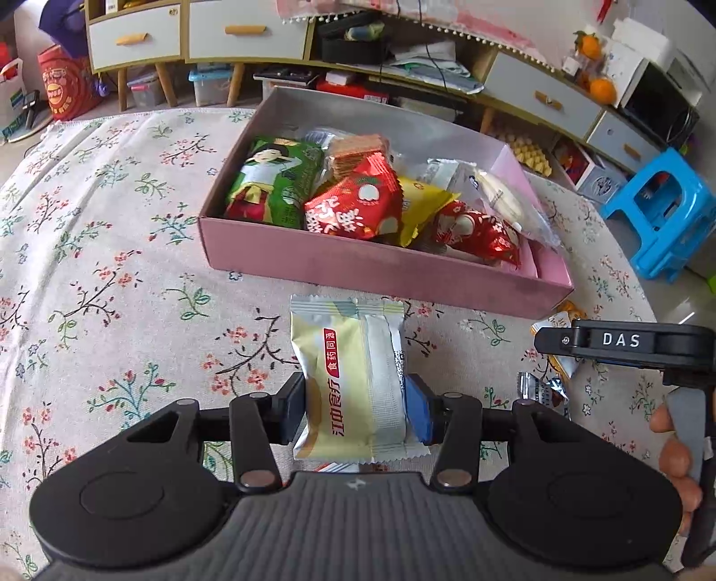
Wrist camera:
does the floral-print cloth located at (112, 250) sit further than 0.1m away from the lens
[A] Yes [B] No
[A] Yes
Relative to the camera, is the point at (236, 162) farther off than the point at (208, 175)?
[A] No [B] Yes
[A] No
Given the point at (474, 75) and the pink cardboard box located at (385, 268), return the one closer to the camera.
[A] the point at (474, 75) [B] the pink cardboard box located at (385, 268)
[B] the pink cardboard box located at (385, 268)
How much distance separates the camera from the point at (164, 271)?
[A] 0.186m [B] 0.092m [C] 0.378m [D] 0.045m
[A] 0.186m
